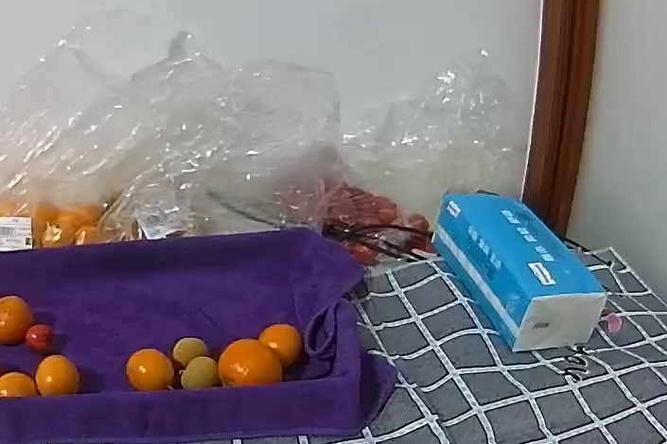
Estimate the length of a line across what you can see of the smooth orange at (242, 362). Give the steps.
Actual span ≈ 4.1 cm
Edge pixels: (219, 362), (280, 362)
Apparent span = 280 - 219 = 61 px
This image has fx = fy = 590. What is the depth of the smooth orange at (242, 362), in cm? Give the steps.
Depth = focal length · actual span / apparent span = 590 · 4.1 / 61 = 39.7 cm
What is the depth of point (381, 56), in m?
0.62
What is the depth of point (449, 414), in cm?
37.5
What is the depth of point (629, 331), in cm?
44.3
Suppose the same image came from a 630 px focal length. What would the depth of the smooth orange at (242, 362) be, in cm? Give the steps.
Depth = focal length · actual span / apparent span = 630 · 4.1 / 61 = 42.3 cm
